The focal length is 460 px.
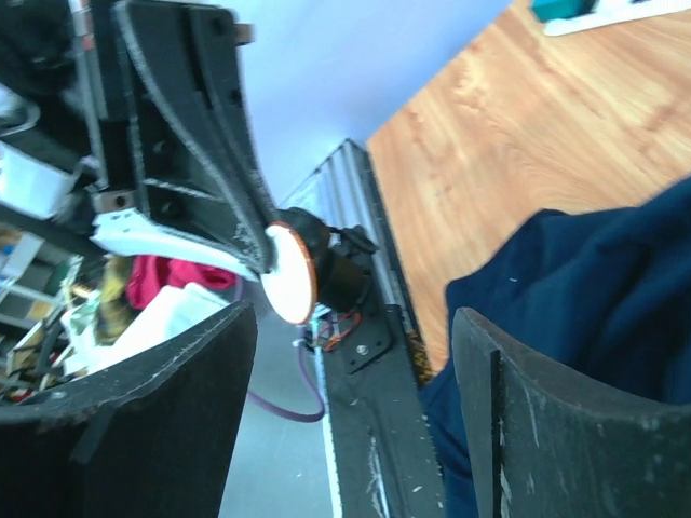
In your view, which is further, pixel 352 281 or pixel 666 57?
pixel 352 281

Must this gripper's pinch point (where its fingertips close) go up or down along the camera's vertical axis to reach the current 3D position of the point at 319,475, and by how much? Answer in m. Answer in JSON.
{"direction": "down", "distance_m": 0.206}

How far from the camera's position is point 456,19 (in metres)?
0.653

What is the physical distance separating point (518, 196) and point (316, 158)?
41.9 centimetres

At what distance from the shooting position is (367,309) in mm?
531

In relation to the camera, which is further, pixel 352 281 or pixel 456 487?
pixel 352 281

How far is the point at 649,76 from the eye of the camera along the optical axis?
39.5cm

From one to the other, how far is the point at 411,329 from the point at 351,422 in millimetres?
114

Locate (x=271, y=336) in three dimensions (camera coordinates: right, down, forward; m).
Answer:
(-0.104, 0.110, 0.668)

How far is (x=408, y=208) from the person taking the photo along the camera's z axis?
568mm

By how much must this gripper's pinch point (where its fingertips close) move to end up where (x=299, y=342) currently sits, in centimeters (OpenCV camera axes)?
(-6.1, 9.0, 45.2)

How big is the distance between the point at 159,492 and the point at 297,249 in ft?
0.347

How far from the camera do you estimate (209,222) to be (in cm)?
21.7

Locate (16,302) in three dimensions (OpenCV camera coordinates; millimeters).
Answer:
(-2588, 344, 3774)

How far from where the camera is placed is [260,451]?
569 millimetres

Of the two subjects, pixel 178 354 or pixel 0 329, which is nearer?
pixel 178 354

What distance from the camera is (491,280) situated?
422mm

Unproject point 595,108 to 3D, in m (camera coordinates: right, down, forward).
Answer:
(0.237, -0.143, 0.423)

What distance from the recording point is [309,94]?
27.78 inches

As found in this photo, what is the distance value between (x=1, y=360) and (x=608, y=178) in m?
4.814

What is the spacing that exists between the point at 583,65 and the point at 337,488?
0.492 meters

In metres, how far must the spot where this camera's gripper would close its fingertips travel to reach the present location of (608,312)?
0.129

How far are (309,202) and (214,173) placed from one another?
1.881 ft

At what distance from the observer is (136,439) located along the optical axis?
0.254 feet

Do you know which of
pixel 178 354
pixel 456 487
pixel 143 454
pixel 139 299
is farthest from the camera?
pixel 139 299

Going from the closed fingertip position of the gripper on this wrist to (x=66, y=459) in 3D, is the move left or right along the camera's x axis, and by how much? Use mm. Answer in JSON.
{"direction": "left", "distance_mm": 38}

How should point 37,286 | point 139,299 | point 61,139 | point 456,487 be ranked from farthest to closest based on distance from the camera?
point 37,286 > point 139,299 > point 456,487 > point 61,139
